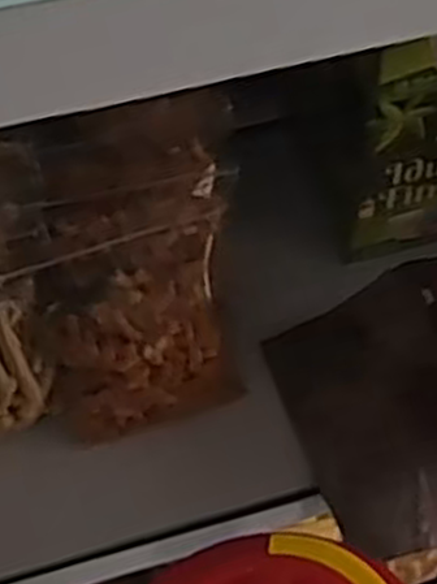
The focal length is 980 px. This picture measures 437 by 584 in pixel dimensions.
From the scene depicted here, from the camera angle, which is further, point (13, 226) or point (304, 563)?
point (13, 226)

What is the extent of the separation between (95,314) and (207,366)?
73mm

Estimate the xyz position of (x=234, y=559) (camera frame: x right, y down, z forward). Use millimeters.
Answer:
(6, 116, 414)

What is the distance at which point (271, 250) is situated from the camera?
2.328 ft

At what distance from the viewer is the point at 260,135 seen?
0.705 metres

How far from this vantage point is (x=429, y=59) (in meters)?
0.514

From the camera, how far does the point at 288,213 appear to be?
0.707m

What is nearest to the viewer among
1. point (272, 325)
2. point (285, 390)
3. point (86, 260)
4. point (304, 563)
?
point (304, 563)

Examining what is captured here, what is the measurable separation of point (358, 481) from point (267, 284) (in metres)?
0.199

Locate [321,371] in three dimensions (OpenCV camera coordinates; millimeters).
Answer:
(62, 48, 589)

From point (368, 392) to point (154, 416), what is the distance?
127 mm

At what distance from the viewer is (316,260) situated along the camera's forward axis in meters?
0.708

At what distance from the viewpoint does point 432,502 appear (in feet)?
1.811

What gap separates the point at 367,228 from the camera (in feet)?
2.055

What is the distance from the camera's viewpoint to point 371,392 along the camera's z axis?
0.570 meters

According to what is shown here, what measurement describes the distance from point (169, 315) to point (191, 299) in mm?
15

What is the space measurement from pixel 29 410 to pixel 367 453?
0.639ft

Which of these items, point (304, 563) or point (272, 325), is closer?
point (304, 563)

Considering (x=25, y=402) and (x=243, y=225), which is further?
(x=243, y=225)

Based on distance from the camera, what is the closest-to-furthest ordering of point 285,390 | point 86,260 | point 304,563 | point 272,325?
point 304,563 < point 86,260 < point 285,390 < point 272,325

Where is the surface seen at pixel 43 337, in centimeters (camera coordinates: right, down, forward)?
(-9.5, 2.6, 54.5)

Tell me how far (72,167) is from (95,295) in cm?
7.5

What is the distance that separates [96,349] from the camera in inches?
20.97
